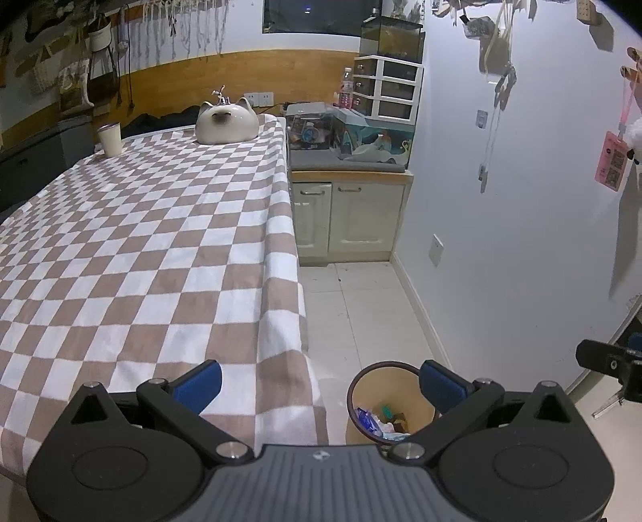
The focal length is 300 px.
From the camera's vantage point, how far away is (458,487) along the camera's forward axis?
0.04 m

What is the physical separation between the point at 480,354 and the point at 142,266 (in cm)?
90.1

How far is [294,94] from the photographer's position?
54.83 inches

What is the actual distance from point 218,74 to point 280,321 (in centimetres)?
167.6

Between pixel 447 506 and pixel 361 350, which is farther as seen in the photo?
pixel 361 350

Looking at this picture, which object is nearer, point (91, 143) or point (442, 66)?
point (442, 66)

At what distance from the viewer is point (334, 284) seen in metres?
1.40

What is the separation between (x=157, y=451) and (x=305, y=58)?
1.78 meters

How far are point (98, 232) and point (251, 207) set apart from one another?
231 mm

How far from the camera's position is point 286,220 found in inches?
13.13

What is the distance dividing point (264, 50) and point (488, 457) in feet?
5.90

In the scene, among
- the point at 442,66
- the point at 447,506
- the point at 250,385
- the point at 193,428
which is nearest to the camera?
the point at 447,506

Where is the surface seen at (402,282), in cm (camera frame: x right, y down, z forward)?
(39.4, -5.0, 140.7)

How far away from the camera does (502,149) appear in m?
0.63

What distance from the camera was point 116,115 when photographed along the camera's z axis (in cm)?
123.8

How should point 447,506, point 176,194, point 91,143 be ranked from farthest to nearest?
1. point 91,143
2. point 176,194
3. point 447,506

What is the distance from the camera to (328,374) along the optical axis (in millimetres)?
1035

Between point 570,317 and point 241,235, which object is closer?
point 241,235

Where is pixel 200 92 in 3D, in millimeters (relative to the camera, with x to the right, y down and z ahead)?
(-664, -1109, 1293)

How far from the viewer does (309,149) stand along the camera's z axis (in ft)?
4.22

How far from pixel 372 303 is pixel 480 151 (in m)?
0.79

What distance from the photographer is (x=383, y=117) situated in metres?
1.07

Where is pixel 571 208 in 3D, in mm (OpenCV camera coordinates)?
(523, -176, 441)
